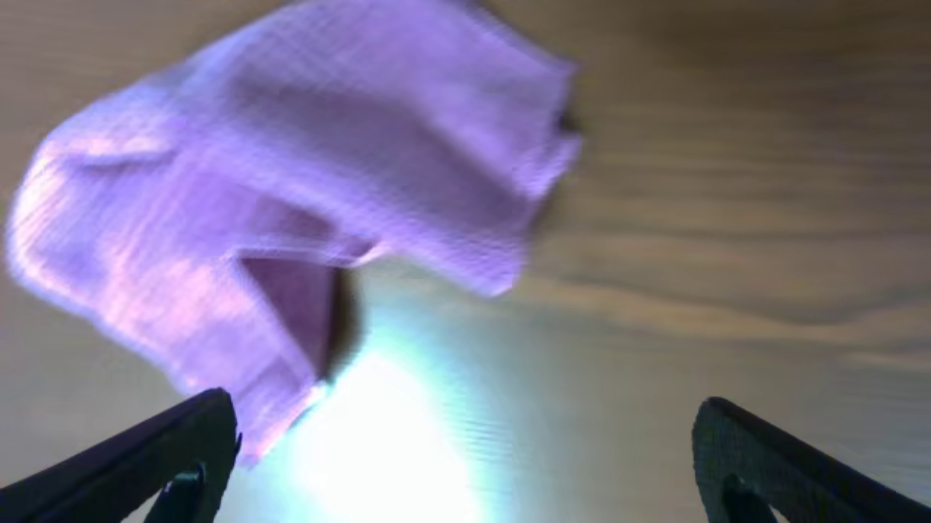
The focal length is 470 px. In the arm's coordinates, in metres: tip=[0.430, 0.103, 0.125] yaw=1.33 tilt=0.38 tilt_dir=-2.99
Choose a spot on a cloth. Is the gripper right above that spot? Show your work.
Cloth: pixel (282, 157)
Where the gripper would land: (504, 310)
Gap right in the picture ≈ -0.088 m
Gap up in the picture ≈ 0.068 m
Picture right, in the arm's axes = (cos(yaw), sin(yaw)) = (cos(1.33), sin(1.33)) = (0.238, 0.971)
Picture up, in the arm's axes = (-sin(yaw), cos(yaw)) = (-0.971, 0.238)
Move = gap right * picture right + gap up * picture up = -0.088 * (0.238, 0.971) + 0.068 * (-0.971, 0.238) = (-0.087, -0.069) m
New position = tip + move = (0.430, 0.103) + (-0.087, -0.069) = (0.343, 0.034) m
Length of the move = sqrt((-0.087)^2 + (-0.069)^2) = 0.111 m
Lined up (within 0.02 m)? 0.111 >= 0.02, so no
